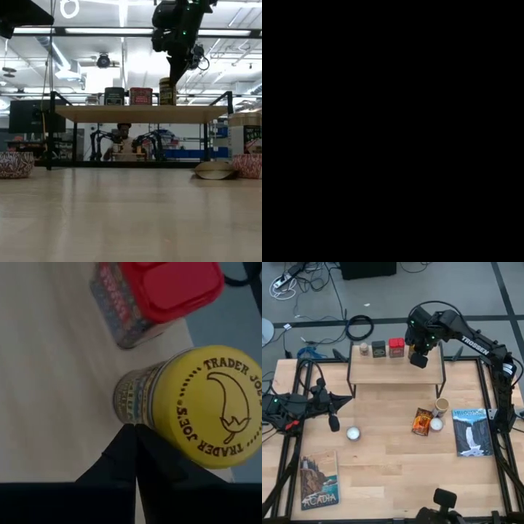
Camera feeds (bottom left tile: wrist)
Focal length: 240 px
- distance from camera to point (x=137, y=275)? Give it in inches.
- Approx. 4.4 in.
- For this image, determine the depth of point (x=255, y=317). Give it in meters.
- Approx. 1.274 m.
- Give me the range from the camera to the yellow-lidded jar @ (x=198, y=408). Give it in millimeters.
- Approx. 96 mm.
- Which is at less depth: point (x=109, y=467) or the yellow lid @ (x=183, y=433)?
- Point (x=109, y=467).
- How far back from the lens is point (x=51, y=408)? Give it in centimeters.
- Approx. 17.9 cm.
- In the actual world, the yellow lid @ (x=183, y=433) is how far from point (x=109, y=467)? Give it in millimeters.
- Approx. 41 mm.
